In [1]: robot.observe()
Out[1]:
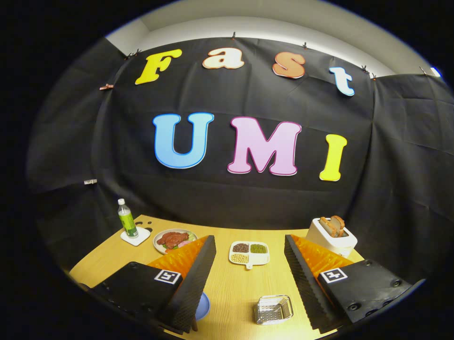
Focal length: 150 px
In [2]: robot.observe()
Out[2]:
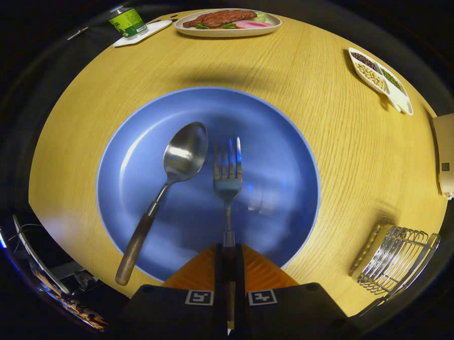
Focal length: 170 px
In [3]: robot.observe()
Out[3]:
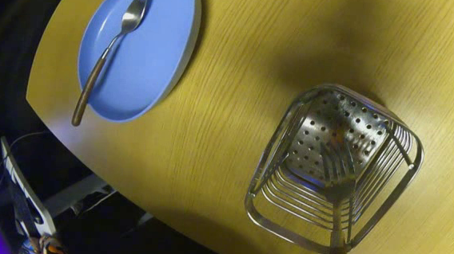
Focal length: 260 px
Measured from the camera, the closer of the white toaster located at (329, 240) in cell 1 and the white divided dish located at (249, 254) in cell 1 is the white toaster.
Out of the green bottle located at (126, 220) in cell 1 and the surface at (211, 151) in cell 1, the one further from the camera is the surface at (211, 151) in cell 1.
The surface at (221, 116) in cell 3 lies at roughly 27.4 cm from the camera.
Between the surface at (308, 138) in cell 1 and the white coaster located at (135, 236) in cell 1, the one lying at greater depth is the surface at (308, 138) in cell 1.
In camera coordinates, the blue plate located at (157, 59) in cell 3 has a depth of 29.6 cm.
